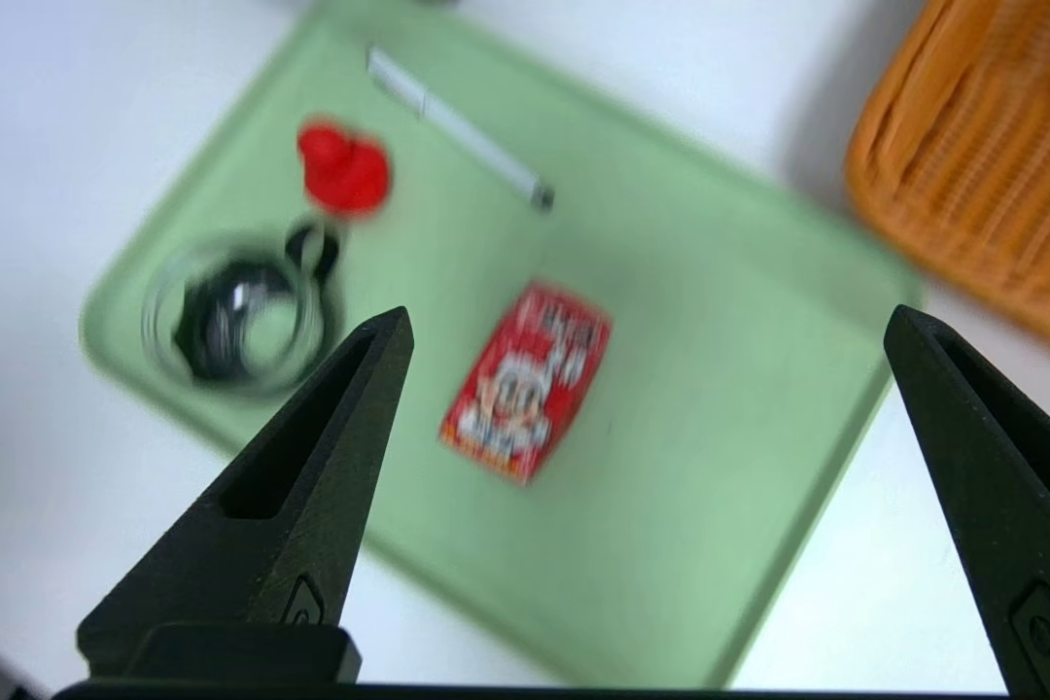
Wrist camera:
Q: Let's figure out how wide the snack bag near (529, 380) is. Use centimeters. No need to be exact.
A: 5 centimeters.
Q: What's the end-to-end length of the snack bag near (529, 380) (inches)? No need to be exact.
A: 4 inches.
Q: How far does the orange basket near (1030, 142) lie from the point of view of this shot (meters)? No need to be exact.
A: 0.34 meters.
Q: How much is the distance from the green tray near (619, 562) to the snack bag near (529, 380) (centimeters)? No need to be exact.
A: 10 centimeters.
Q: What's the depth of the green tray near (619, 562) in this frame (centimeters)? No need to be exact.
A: 31 centimeters.
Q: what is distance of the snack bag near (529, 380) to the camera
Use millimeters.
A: 297 millimeters.
